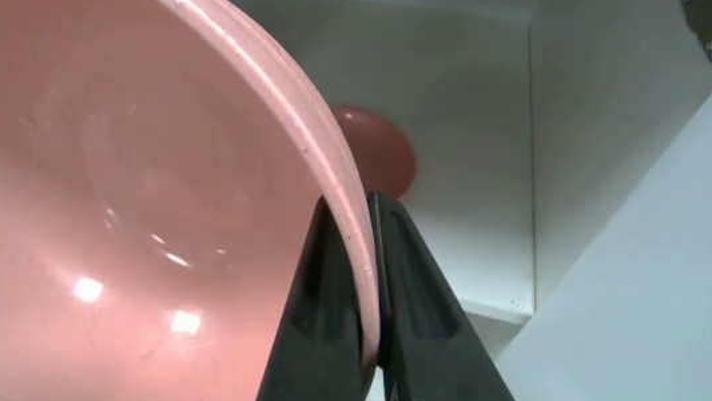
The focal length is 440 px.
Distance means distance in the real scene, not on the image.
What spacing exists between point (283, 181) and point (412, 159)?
0.32 meters

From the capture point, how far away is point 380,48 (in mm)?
618

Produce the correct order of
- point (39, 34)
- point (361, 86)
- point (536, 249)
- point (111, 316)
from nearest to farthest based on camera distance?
point (39, 34), point (111, 316), point (536, 249), point (361, 86)

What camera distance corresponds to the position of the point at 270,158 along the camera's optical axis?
0.428ft

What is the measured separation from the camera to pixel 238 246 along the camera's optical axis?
0.15 meters

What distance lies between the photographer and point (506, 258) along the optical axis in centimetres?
37.0

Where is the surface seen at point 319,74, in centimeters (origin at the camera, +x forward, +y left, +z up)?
(56.6, 4.7, 16.2)

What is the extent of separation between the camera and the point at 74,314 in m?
0.15

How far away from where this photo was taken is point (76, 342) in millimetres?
148

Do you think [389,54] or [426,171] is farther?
[389,54]

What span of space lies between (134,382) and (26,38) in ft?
0.38

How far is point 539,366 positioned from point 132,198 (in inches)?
10.29

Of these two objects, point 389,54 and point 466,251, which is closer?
point 466,251

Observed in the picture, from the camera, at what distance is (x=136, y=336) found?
0.15 meters

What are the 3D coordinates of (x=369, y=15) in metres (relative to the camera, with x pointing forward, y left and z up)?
(0.681, -0.020, 0.284)

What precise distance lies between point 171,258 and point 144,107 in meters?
0.06

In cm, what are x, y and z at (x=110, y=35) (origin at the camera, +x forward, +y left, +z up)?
(11.8, 6.9, 4.6)

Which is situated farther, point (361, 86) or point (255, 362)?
point (361, 86)

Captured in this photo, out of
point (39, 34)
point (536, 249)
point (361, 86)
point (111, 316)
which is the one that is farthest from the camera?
point (361, 86)

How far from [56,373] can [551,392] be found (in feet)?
0.84

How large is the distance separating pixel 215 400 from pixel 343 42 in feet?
1.86

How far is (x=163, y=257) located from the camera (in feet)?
0.51

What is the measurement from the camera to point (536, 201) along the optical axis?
409 mm
